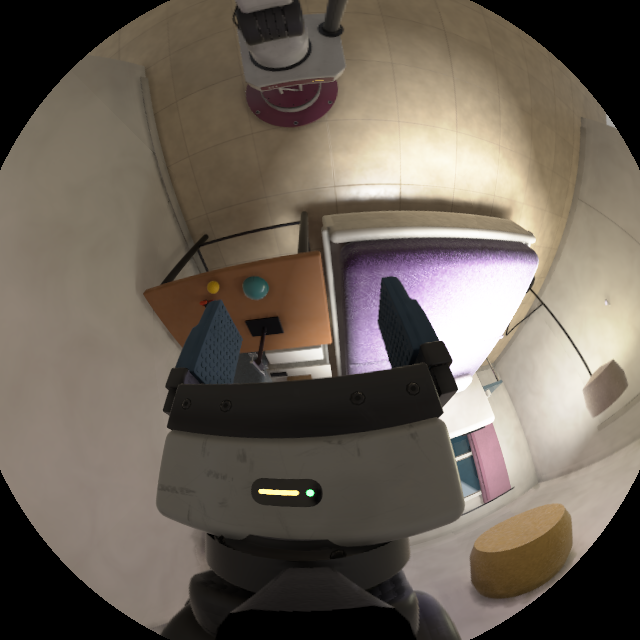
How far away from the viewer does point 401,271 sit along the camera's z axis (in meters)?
1.06

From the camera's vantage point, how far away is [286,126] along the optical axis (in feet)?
2.98

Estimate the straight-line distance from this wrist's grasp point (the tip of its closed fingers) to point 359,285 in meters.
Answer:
1.03

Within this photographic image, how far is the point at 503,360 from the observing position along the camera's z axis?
297.6 cm

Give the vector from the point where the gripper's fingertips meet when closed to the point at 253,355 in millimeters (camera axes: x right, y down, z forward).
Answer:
(-265, 152, 714)

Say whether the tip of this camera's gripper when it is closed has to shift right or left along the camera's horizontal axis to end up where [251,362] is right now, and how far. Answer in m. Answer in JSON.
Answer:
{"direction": "left", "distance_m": 0.266}

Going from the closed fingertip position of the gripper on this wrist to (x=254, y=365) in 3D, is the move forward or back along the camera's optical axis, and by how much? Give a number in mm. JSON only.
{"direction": "forward", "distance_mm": 704}

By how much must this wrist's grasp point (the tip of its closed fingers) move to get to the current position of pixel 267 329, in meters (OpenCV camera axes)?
(-0.257, 0.054, 0.933)

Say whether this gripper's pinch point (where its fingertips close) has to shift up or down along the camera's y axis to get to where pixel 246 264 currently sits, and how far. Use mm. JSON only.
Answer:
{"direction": "up", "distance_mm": 226}

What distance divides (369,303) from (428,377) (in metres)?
1.18

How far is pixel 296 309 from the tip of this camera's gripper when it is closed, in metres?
0.88

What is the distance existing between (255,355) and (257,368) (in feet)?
0.20

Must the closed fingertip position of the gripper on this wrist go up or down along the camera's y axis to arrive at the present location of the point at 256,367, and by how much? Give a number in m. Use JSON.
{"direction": "down", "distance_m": 0.205}

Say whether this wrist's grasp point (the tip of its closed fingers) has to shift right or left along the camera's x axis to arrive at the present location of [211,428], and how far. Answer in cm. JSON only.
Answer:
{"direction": "left", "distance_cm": 2.5}

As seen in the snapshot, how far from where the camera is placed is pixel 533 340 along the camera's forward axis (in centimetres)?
218.4

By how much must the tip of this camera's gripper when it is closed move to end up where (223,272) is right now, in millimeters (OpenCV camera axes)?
(-401, -197, 699)

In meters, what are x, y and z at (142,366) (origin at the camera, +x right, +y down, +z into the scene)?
(-0.970, 0.254, 0.861)

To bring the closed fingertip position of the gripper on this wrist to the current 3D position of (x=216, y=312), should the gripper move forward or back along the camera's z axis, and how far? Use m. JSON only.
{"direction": "back", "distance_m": 0.019}

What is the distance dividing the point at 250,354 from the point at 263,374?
0.14m

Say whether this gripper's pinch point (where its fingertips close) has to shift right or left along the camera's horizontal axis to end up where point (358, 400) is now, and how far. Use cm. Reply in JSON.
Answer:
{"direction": "right", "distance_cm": 2.2}
